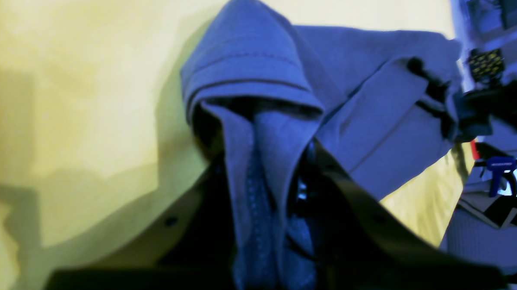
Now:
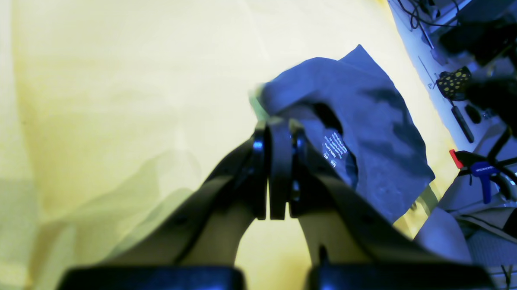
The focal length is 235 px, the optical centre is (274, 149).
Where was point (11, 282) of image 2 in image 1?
out of view
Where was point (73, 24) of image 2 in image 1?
out of view
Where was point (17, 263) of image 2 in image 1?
out of view
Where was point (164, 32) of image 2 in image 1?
out of view
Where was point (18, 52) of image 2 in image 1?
out of view
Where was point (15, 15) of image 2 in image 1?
out of view
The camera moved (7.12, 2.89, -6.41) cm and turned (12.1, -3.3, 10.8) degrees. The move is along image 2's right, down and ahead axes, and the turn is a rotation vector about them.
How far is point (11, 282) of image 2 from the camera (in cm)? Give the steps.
Same point in image 1: out of view, so can't triangulate
Depth by eye ≈ 11.2 cm
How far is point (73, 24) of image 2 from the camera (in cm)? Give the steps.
Same point in image 1: out of view, so can't triangulate
Depth by eye ≈ 16.8 cm
